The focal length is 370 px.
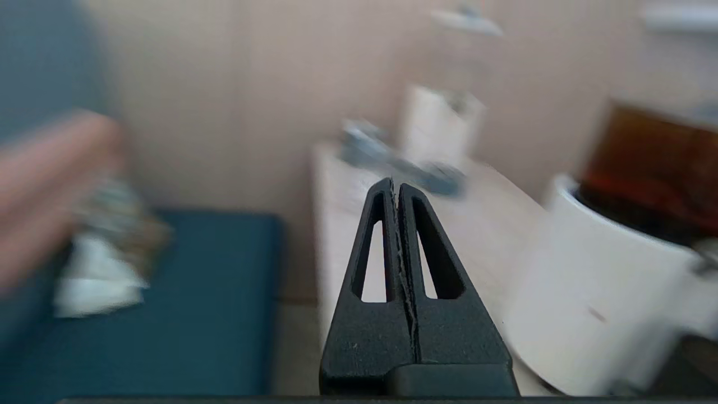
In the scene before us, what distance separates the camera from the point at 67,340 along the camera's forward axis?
2.562 ft

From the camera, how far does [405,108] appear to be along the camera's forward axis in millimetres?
1352

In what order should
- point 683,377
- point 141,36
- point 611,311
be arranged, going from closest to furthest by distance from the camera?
point 683,377, point 611,311, point 141,36

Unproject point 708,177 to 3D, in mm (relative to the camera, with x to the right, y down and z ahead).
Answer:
(332, -23, 342)

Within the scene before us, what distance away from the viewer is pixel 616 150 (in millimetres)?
403

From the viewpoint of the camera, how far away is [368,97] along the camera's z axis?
1.308 m

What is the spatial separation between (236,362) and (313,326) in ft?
2.507

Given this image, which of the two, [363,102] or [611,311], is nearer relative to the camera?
[611,311]

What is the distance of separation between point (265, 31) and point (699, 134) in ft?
3.700

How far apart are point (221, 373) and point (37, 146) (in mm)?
615

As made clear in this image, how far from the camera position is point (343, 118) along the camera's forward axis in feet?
4.375

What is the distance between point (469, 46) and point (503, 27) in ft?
0.423

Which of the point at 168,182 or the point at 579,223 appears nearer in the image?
the point at 579,223

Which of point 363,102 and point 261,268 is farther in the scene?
point 363,102

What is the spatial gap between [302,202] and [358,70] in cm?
55.0

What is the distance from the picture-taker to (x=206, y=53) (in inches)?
45.50

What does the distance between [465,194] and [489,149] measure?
450mm

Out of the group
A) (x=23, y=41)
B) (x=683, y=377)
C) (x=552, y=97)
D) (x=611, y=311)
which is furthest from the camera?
(x=552, y=97)

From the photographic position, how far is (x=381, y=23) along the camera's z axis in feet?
3.933

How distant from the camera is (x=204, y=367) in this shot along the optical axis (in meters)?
0.765

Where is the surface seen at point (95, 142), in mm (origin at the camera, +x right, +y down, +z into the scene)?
(-666, -151, 920)

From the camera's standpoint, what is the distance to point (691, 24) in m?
0.343

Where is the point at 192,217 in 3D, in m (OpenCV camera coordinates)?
(-0.597, 0.056, 1.313)
